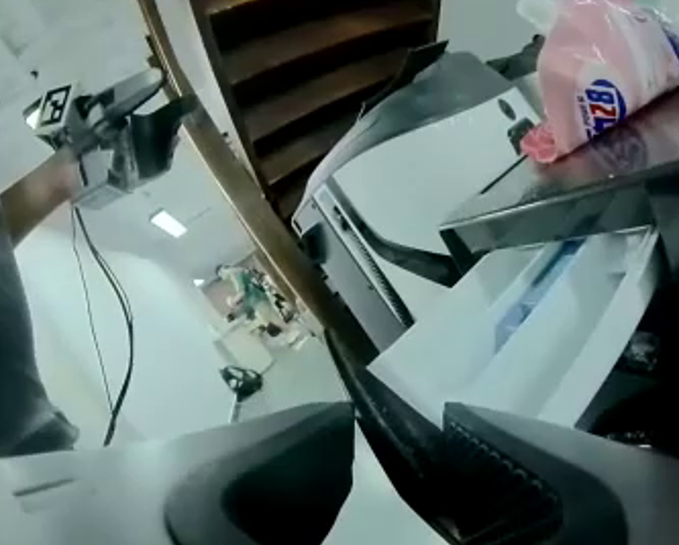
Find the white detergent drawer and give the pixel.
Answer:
[533,315]

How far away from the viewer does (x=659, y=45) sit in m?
0.12

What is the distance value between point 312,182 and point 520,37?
1.29m

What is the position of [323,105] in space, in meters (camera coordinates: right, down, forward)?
(-0.101, -0.807, 1.397)

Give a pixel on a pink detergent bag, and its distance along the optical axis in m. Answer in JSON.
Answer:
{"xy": [612, 72], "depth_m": 0.142}

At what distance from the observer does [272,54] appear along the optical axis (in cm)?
110.8

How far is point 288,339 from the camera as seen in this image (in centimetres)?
469.5

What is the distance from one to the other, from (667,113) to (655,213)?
11.2cm

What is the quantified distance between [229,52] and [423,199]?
1092 millimetres

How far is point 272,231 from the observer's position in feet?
5.08

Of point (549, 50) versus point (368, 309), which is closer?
point (549, 50)

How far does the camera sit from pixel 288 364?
4075mm

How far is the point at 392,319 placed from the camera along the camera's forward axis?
780mm

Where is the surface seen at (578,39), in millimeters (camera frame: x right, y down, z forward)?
(158, -164, 140)

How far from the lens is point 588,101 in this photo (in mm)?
162

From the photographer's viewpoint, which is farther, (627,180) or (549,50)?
(549,50)

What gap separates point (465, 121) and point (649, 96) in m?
0.36

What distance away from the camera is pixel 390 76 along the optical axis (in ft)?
4.90
